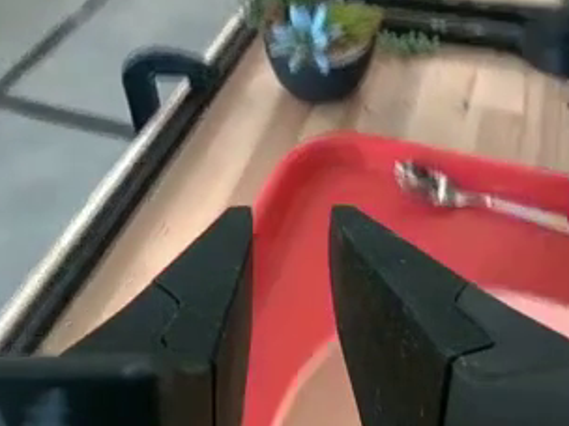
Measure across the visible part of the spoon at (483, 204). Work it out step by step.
Physical size: about 12.3 cm
Endpoints: (394, 173), (557, 231)
Size in pixels = sqrt((557 - 394)^2 + (231 - 173)^2) = 173 px
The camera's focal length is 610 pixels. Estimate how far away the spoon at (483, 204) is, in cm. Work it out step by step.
Distance = focal length * physical size / size in pixels = 610 * 12.3 / 173 = 43.4 cm
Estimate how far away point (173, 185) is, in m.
0.52
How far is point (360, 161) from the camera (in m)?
0.51
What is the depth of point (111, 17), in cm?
253.0
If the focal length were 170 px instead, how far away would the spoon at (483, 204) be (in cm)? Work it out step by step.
Distance = focal length * physical size / size in pixels = 170 * 12.3 / 173 = 12.1 cm
